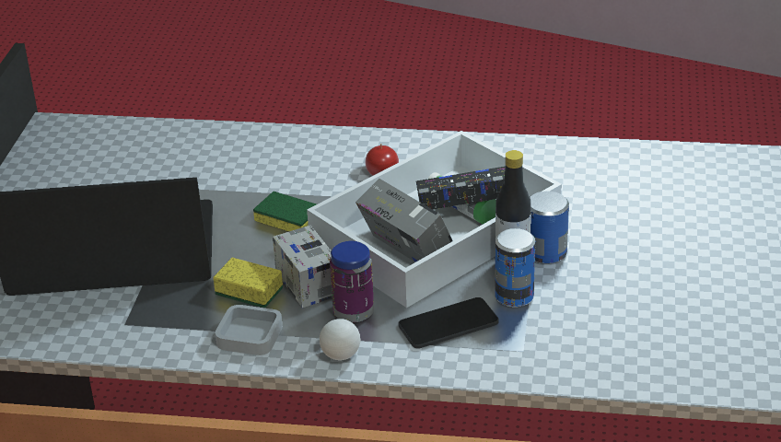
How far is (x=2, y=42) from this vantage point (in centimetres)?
518.8

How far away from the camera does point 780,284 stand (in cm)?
257.5

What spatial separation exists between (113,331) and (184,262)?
17.3 centimetres

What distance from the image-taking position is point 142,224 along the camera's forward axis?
99.92 inches

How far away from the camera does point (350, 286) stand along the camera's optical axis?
2476 millimetres

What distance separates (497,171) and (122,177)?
74.2 cm

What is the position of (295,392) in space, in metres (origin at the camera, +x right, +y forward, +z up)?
(-0.230, 3.642, -0.415)

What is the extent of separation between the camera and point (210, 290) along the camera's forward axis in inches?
102.87

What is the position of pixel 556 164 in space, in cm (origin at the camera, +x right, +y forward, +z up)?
(32.1, 290.8, 10.9)

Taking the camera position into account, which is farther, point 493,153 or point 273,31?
point 273,31

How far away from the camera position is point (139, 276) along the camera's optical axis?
2.615m

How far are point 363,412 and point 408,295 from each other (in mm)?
1087

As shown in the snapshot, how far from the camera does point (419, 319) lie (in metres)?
2.515

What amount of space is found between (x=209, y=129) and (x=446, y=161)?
515mm

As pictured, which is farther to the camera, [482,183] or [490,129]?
[490,129]

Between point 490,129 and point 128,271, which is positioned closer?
point 128,271

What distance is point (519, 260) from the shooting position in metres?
2.484
